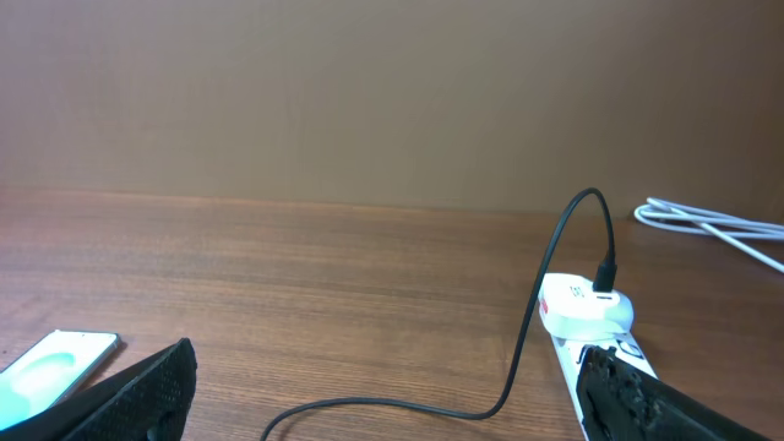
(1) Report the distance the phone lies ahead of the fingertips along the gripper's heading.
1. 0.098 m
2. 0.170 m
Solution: 2
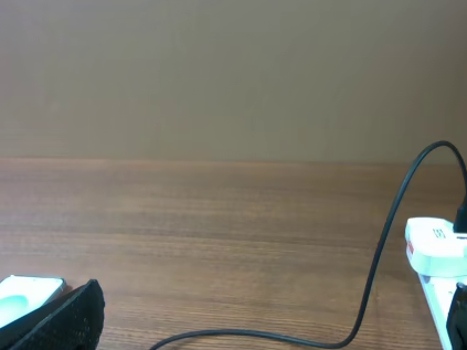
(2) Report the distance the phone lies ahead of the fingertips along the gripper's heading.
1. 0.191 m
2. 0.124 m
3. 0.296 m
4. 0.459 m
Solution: 1
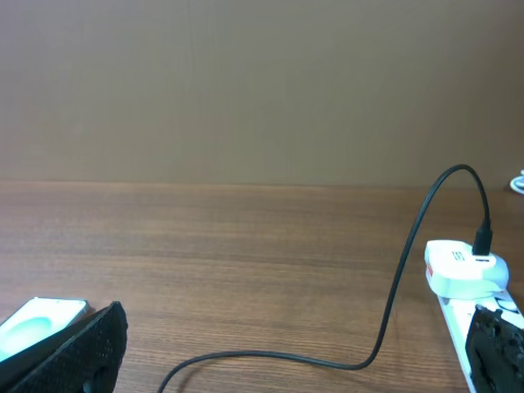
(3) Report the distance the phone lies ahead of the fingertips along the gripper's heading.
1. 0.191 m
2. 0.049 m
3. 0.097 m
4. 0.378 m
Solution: 1
